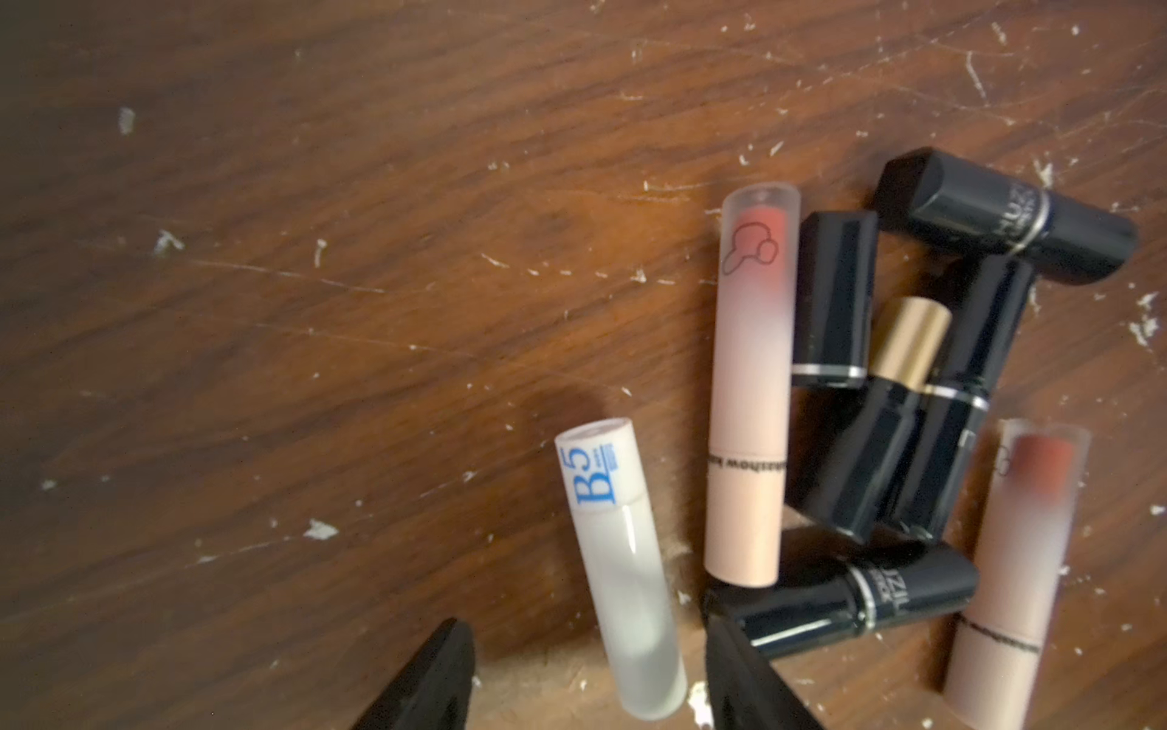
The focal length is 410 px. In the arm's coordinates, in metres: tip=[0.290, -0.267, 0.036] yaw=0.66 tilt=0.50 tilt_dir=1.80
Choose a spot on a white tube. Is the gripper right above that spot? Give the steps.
White tube: at (622, 589)
Spot straight below the gripper: (571, 596)
Gap right in the image ≈ 0.009 m
Gap up in the image ≈ 0.008 m
Image right, in the arm's axes = (cos(yaw), sin(yaw)) = (cos(0.66), sin(0.66)) = (0.790, 0.613)
Image up, in the arm's axes = (-sin(yaw), cos(yaw)) = (-0.613, 0.790)
Move = gap right * image right + gap up * image up = 0.009 * (0.790, 0.613) + 0.008 * (-0.613, 0.790) = (0.002, 0.012) m
Goal = tip + move = (0.290, -0.267) + (0.002, 0.012) = (0.292, -0.255) m
Distance to move = sqrt(0.002^2 + 0.012^2) = 0.012 m
Lined up (within 0.02 m)? 0.012 < 0.02, so yes
